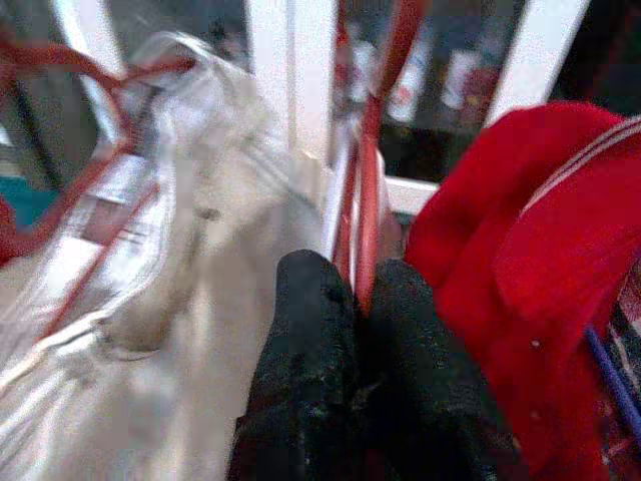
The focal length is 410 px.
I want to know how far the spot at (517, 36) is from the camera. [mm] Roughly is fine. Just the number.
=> 512
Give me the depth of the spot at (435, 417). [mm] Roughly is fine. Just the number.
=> 56
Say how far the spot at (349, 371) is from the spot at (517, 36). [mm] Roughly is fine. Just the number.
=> 583
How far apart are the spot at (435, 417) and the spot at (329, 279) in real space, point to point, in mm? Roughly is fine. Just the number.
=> 30
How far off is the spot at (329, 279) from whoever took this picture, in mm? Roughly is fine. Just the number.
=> 76
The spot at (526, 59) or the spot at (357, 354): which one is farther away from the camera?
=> spot at (526, 59)
